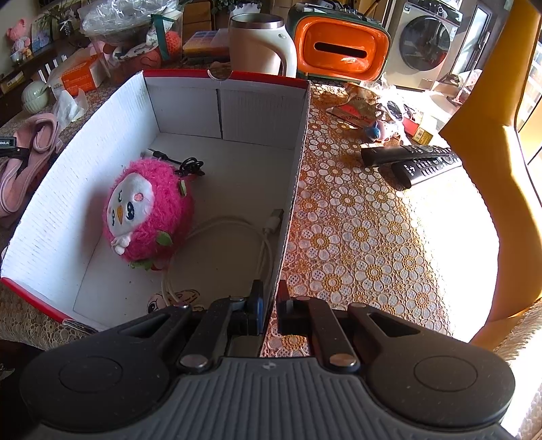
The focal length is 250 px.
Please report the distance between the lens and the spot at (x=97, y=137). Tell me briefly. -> Its depth is about 214 mm.
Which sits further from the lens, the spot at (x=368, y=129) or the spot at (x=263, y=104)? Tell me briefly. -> I think the spot at (x=368, y=129).
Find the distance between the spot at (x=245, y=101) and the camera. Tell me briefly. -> I'd say 266 mm.
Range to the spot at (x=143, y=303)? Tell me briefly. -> Close to 215 mm.
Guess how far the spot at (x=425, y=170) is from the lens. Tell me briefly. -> The spot at (x=425, y=170) sits about 307 mm away.
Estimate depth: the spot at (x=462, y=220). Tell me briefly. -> 289 mm.
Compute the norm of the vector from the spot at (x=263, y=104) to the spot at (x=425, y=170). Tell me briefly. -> It comes to 242 mm.
